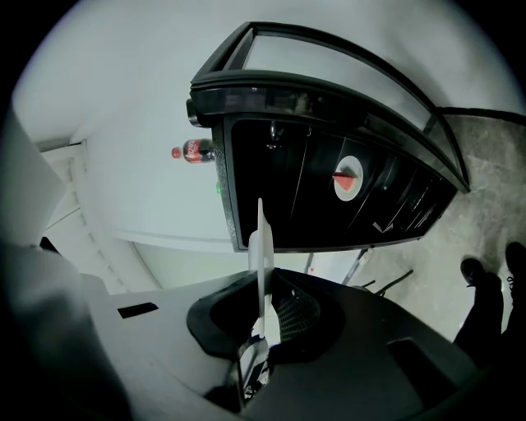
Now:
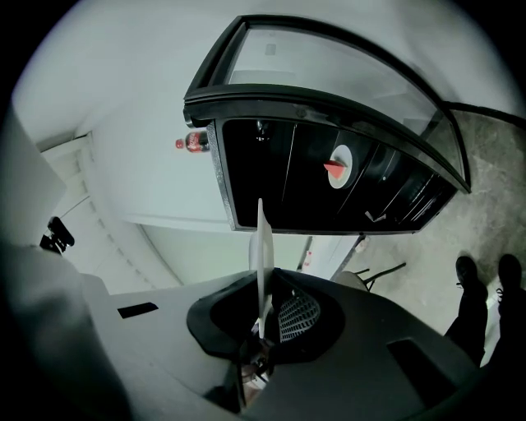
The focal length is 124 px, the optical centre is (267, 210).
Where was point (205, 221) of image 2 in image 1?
[202, 240]
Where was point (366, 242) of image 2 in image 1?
[370, 253]
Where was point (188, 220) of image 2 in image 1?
[183, 239]
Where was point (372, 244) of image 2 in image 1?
[376, 255]
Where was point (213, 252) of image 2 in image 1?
[209, 273]
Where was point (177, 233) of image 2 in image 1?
[170, 252]
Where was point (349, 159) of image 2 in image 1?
[359, 169]
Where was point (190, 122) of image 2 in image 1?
[194, 117]
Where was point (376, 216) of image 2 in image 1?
[384, 227]
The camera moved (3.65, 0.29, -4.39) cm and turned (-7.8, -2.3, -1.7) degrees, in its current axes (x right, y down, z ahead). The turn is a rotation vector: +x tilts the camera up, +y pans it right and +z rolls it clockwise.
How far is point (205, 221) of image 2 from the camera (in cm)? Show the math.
In image 1: (202, 240)
Lens distortion: too large to triangulate
Depth: about 87.3 cm
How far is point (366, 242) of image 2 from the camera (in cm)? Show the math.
In image 1: (370, 253)
Lens distortion: too large to triangulate
Depth: about 91.1 cm
